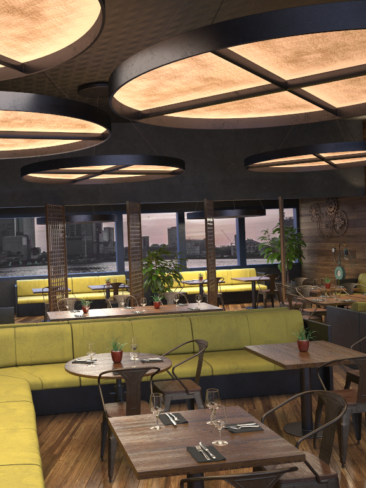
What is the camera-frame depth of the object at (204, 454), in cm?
303.7
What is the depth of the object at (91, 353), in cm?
525.2
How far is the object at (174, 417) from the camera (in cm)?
359.5
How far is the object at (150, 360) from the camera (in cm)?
535.4
